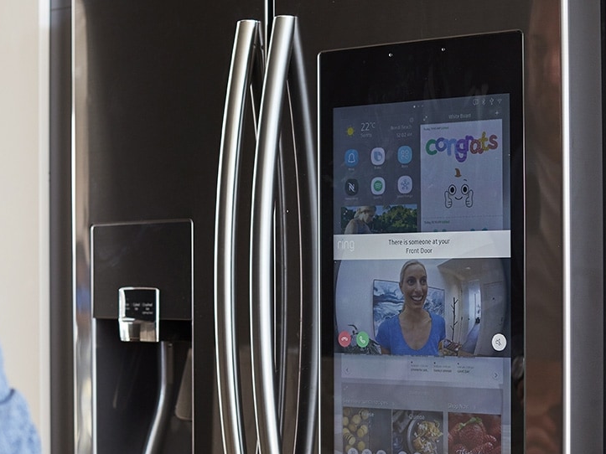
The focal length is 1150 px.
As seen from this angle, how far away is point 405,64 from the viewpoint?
60.3 inches

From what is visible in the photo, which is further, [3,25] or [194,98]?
[3,25]

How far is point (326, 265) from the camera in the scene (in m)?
1.59

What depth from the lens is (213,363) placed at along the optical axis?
1725 millimetres

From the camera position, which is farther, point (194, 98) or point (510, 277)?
point (194, 98)

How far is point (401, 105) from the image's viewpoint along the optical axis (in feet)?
5.03

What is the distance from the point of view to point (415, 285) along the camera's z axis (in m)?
1.51

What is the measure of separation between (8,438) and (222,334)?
839 mm

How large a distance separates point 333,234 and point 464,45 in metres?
0.31

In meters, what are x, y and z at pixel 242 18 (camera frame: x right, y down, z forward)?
(-0.09, -0.31, 1.70)

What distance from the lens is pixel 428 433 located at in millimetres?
1490

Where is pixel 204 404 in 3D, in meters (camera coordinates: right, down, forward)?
(-0.15, 0.27, 1.74)

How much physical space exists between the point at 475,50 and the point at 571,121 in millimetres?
157

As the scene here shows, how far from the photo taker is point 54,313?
6.76ft

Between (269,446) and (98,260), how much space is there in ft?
1.60

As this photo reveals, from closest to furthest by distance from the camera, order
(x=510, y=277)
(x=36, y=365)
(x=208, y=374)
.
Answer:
(x=510, y=277)
(x=208, y=374)
(x=36, y=365)

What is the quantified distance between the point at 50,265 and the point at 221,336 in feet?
1.81

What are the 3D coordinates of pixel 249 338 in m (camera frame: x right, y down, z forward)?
(-0.08, 0.16, 1.65)

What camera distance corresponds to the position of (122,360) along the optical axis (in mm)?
1909

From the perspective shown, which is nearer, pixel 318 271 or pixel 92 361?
pixel 318 271

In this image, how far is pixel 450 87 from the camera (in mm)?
1490

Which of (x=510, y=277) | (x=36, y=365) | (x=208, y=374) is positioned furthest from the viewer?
(x=36, y=365)

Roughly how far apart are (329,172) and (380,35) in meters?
0.20
